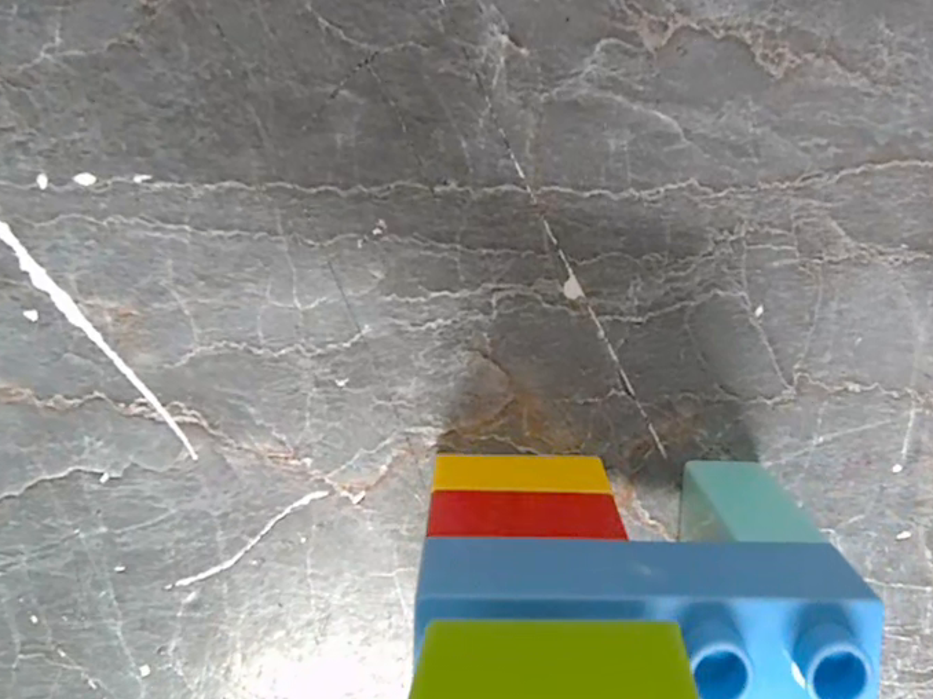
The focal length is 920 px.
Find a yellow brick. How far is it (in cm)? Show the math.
Pixel: (461, 469)
Opposite edges: (435, 472), (606, 474)
Size in pixels = √((606 − 435)² + (474 − 472)²) = 171 px
Physical size ≈ 3.0 cm
Distance from the camera = focal length × physical size ÷ size in pixels = 920 × 3.0 ÷ 171 = 16.1 cm
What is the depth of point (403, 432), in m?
0.175
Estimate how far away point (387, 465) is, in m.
0.175
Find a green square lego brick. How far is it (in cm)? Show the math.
Pixel: (489, 665)
Opposite edges: (416, 667), (688, 667)
Size in pixels = 688 − 416 = 272 px
Physical size ≈ 2.9 cm
Distance from the camera = focal length × physical size ÷ size in pixels = 920 × 2.9 ÷ 272 = 9.8 cm
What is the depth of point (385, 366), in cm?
17.3
